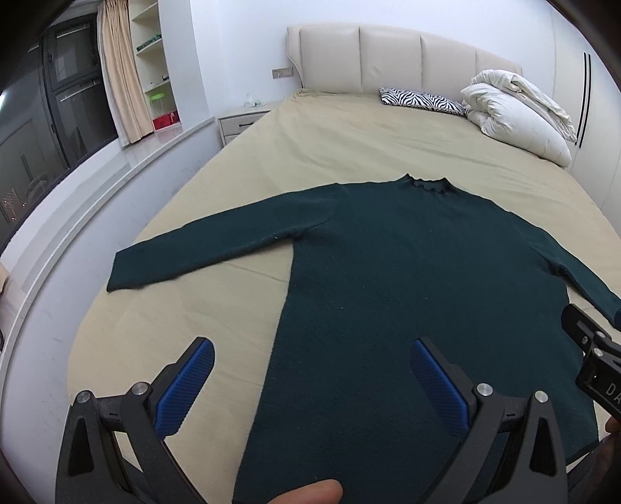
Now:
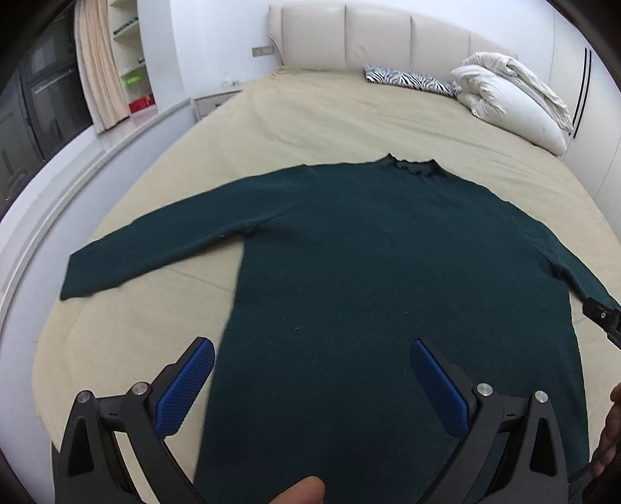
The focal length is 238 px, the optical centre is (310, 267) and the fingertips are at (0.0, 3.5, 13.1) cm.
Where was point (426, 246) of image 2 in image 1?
[439, 249]
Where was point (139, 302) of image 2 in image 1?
[199, 292]
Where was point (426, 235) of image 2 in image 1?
[439, 240]
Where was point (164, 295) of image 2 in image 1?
[224, 286]
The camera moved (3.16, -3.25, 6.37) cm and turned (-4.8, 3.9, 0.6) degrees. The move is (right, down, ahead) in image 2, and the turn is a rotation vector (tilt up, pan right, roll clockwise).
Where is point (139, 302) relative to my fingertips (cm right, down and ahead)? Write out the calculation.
In image 1: (199, 292)
Lens distortion: too large to triangulate
Depth: about 23.2 cm
Right of the camera: about -20.9 cm
Down from the camera: about 4.3 cm
Offset = (right, down, depth) - fingertips = (-20.9, 4.3, 23.2) - (0.0, 3.5, 13.1) = (-20.9, 0.8, 10.1) cm
Would the fingertips close on that exact spot? no
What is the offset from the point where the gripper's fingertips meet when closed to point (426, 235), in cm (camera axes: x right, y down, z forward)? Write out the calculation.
In image 1: (439, 240)
Lens distortion: too large to triangulate
Depth: about 28.1 cm
Right of the camera: about 15.1 cm
Down from the camera: about -4.3 cm
Offset = (right, down, depth) - fingertips = (15.1, -4.3, 28.1) - (0.0, 3.5, 13.1) = (15.1, -7.8, 15.0) cm
Would the fingertips close on that exact spot? no
